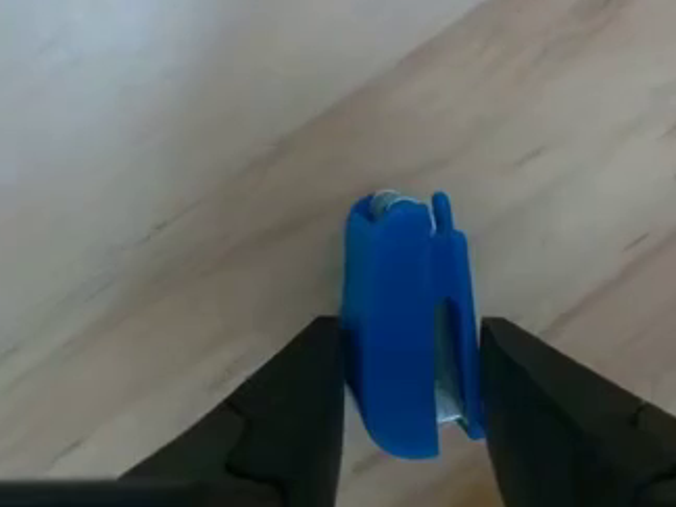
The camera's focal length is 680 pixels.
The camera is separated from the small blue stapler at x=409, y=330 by 0.098 m.
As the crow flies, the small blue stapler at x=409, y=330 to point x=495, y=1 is 0.055 m.
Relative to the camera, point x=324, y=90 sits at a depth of 0.106 m.
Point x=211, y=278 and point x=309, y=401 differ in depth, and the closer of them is point x=309, y=401.
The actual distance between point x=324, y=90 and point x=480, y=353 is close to 0.048 m.
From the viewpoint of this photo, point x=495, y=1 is 0.107 m away.
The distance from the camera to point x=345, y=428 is 0.118 m.
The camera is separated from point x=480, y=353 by 0.104 m.
